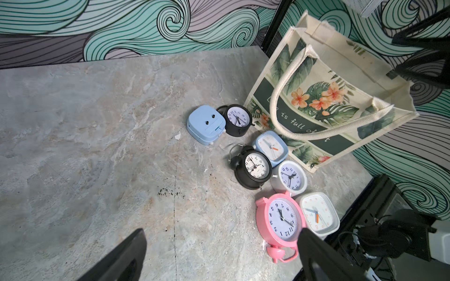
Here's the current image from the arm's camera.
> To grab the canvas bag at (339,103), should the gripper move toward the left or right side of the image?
right
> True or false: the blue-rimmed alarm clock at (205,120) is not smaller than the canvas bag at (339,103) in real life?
false
